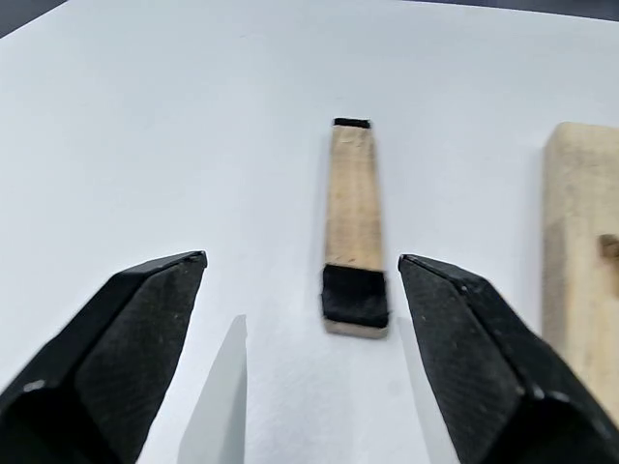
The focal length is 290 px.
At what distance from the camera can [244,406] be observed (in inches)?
3.87

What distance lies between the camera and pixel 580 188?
0.422 ft

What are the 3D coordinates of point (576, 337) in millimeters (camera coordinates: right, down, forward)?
(87, 29, 96)

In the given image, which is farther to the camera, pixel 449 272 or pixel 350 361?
pixel 350 361

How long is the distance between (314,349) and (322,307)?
0.052 feet

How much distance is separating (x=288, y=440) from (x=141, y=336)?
0.191ft

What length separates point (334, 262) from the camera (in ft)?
0.37

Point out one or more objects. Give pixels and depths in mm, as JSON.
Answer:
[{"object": "crossbar", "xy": [353, 208], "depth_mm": 126}]

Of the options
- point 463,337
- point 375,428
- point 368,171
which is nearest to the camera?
point 463,337

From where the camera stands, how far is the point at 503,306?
6.0 cm

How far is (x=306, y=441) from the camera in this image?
9.2cm

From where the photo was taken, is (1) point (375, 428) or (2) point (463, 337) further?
(1) point (375, 428)

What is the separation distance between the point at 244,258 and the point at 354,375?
6.7 cm

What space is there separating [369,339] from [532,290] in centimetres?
7.3

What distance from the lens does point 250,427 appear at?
94mm

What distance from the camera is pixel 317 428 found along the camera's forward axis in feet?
0.31

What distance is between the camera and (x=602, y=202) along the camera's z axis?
123mm

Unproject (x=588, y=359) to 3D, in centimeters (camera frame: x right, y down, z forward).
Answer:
(8.8, 3.5, 9.2)
